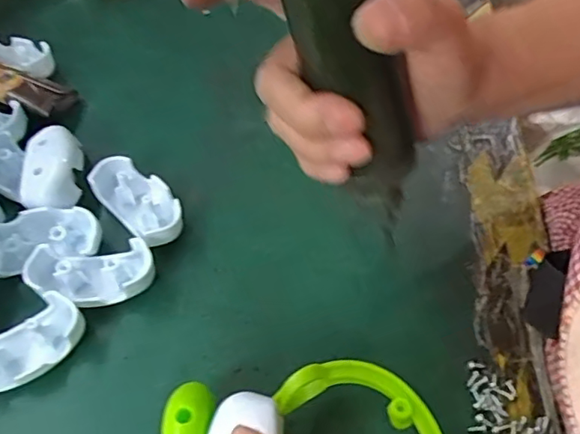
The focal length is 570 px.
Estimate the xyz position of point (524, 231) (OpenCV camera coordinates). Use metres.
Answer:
(0.144, 0.009, 0.352)

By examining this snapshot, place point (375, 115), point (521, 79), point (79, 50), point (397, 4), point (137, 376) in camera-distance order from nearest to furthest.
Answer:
1. point (397, 4)
2. point (375, 115)
3. point (521, 79)
4. point (137, 376)
5. point (79, 50)

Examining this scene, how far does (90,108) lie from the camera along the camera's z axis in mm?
410

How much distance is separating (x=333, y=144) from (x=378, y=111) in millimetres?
23

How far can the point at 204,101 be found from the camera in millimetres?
411

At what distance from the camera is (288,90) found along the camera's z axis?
0.728 ft

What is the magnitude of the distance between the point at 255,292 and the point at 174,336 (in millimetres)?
51

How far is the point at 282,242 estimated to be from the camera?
351 millimetres

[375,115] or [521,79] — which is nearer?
[375,115]

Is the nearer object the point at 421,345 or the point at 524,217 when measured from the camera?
the point at 421,345

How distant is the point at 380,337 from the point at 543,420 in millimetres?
89

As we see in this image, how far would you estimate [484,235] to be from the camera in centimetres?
35.0

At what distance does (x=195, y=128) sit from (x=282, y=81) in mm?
190

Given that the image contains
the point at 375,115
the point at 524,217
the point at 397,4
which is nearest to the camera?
the point at 397,4

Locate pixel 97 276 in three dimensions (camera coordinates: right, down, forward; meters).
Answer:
(-0.112, 0.035, 0.332)

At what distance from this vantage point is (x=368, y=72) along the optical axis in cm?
21.6

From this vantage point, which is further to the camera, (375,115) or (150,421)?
(150,421)

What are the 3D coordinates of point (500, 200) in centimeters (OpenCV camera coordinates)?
(13.5, -1.1, 36.7)

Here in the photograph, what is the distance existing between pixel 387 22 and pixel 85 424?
0.240 metres

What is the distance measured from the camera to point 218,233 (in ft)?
1.160

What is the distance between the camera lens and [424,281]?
0.334 m

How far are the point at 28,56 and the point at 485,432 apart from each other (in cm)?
38.0

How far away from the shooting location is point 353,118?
0.720 feet
